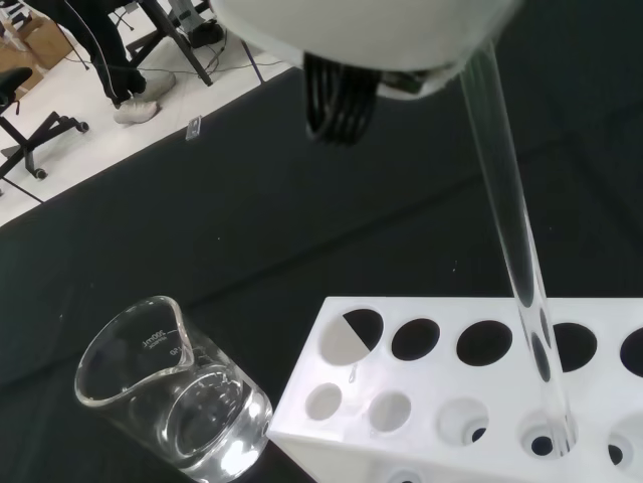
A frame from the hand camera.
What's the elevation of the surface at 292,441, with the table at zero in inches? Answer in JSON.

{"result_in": 3.3}

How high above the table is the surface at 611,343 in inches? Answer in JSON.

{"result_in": 3.5}

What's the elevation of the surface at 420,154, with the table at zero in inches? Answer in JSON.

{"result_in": 0.0}

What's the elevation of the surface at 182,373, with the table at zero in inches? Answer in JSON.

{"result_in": 3.2}

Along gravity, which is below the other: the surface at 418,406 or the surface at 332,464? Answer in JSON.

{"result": "surface at 332,464"}

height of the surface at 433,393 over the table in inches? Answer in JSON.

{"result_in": 3.4}

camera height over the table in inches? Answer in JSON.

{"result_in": 10.9}

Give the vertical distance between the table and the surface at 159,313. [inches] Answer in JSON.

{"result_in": 3.4}

